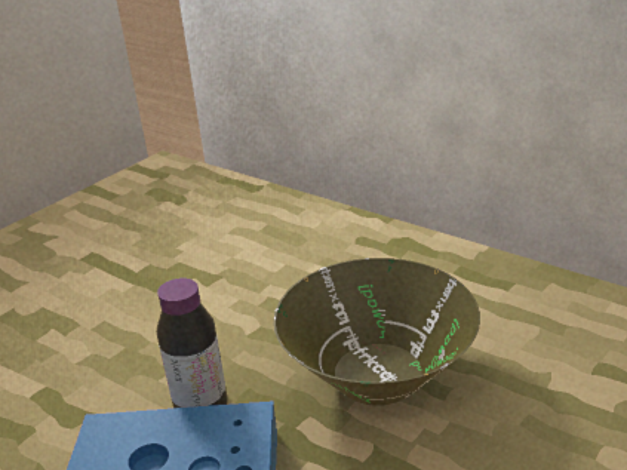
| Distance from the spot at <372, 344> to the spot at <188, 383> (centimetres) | 17 |
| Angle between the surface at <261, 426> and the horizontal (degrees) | 0 |
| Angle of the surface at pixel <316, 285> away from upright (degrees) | 35 |
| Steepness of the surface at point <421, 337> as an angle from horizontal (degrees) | 54 |
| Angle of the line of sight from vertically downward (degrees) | 59 |
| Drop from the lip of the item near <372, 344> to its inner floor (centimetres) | 6 |
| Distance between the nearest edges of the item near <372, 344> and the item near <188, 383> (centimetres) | 5 |
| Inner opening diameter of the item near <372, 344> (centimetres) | 17 |
